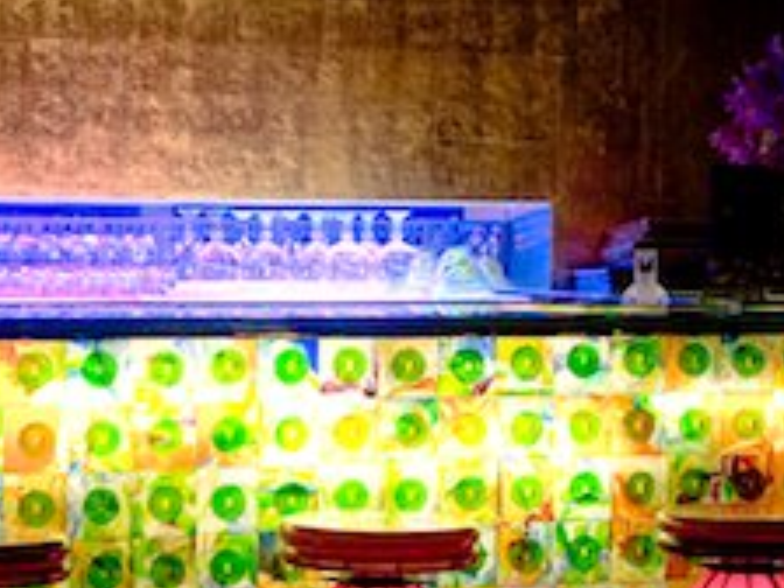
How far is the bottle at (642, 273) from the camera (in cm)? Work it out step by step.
Endpoints: (645, 247), (645, 306)
Actual size ≈ 15.4 cm
Size in the image = 306 - 247 = 59 px
Focal length ≈ 2120 px
Depth = focal length · actual size / size in the image = 2120 · 15.4 / 59 = 553.4 cm
